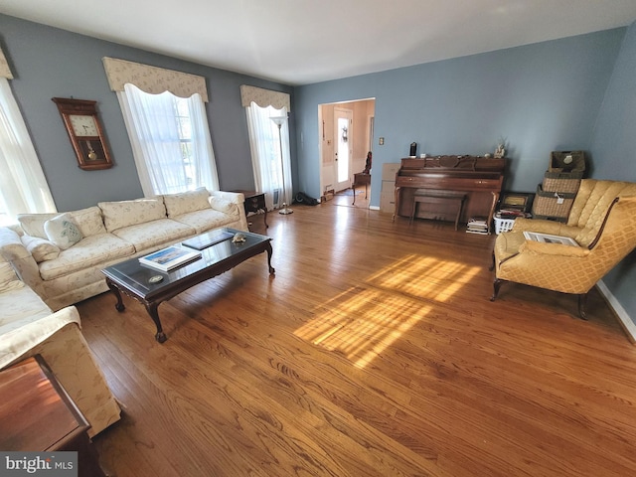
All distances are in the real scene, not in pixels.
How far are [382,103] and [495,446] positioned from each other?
189 inches

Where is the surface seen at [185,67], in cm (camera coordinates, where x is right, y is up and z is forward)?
(-191, 246, 359)

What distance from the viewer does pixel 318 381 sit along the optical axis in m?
1.53

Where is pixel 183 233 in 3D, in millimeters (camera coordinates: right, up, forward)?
(-1627, 66, 3020)

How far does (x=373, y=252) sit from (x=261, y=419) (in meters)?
2.29

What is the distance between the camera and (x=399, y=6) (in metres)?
2.30

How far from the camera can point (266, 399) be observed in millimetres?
1433

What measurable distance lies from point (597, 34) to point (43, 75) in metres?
6.16

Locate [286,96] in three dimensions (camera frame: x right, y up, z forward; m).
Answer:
(-0.66, 2.96, 5.23)

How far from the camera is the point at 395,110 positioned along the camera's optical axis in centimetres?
445

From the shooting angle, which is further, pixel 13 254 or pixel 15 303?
pixel 13 254

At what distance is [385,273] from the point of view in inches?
107

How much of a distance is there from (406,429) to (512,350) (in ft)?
3.29

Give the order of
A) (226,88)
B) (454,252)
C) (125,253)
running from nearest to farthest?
(125,253), (454,252), (226,88)

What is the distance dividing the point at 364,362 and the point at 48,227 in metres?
3.11

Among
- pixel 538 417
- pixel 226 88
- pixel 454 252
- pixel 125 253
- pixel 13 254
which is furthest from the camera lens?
pixel 226 88

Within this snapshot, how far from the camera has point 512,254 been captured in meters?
2.11

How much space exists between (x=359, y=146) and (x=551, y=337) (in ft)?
22.8

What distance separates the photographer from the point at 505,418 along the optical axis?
1300 mm

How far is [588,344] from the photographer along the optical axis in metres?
1.73

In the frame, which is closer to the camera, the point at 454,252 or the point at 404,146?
the point at 454,252

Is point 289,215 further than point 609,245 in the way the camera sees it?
Yes

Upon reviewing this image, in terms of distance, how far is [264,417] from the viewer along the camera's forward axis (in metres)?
1.34
